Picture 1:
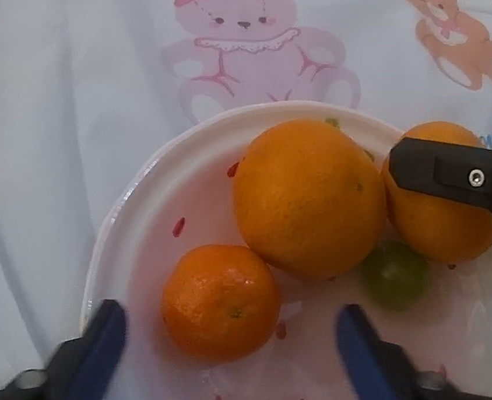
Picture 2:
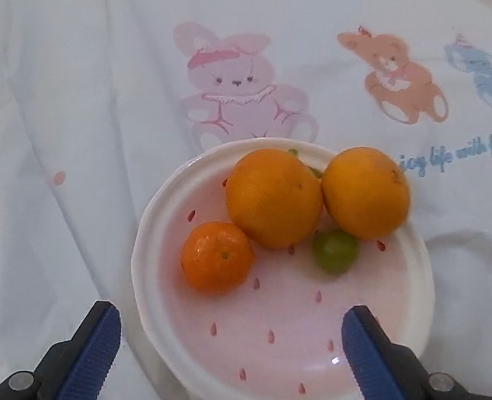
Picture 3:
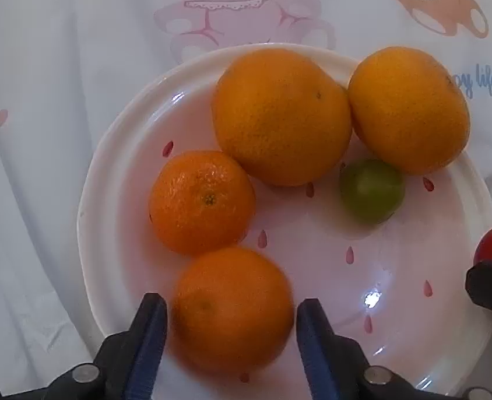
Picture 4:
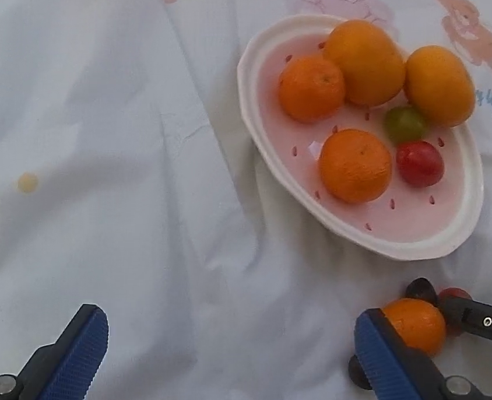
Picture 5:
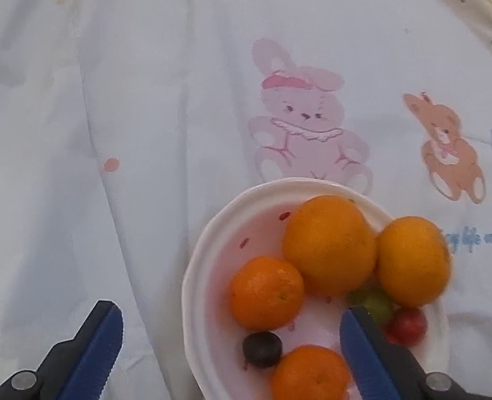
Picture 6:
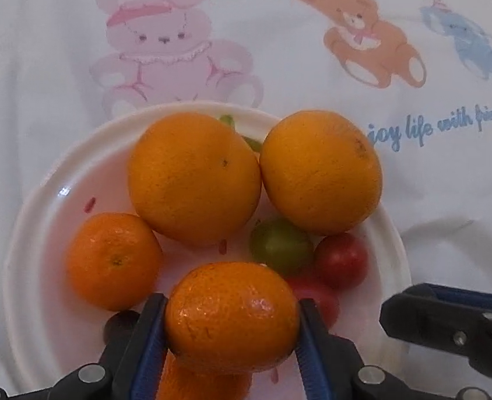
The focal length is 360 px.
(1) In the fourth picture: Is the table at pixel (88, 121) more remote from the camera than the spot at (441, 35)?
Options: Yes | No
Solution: No
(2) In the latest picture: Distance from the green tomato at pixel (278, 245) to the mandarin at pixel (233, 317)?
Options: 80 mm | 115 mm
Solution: 80 mm
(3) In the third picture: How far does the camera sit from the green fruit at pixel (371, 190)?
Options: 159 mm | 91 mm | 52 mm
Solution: 159 mm
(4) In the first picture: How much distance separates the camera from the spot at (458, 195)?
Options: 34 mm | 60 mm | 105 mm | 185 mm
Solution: 105 mm
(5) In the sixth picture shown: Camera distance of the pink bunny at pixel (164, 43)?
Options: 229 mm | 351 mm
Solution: 229 mm
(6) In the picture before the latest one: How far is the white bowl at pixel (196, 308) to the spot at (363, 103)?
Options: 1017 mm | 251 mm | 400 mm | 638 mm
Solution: 251 mm
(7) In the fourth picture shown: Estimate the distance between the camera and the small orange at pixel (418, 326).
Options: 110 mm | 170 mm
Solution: 170 mm
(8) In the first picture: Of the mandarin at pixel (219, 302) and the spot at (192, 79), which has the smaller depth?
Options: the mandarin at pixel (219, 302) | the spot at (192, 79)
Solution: the mandarin at pixel (219, 302)
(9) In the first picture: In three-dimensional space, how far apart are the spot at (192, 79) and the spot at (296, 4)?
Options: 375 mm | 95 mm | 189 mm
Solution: 95 mm
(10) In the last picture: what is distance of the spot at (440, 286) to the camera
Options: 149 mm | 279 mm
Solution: 149 mm
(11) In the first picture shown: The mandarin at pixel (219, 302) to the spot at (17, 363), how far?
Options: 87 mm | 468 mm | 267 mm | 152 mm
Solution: 87 mm
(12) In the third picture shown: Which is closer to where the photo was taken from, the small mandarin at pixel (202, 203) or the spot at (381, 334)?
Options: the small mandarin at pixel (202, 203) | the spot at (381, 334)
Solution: the small mandarin at pixel (202, 203)
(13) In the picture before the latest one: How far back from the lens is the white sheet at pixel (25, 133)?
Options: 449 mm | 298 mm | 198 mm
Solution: 198 mm
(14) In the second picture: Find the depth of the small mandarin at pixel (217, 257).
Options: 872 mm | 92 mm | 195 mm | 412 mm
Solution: 195 mm
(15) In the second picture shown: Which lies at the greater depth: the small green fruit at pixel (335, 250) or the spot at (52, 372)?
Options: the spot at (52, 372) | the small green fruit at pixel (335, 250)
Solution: the small green fruit at pixel (335, 250)
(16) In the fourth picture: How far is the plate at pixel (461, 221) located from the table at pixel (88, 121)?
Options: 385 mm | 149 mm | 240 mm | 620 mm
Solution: 240 mm
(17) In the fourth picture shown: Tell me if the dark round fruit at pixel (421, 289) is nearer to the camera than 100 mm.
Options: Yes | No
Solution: No
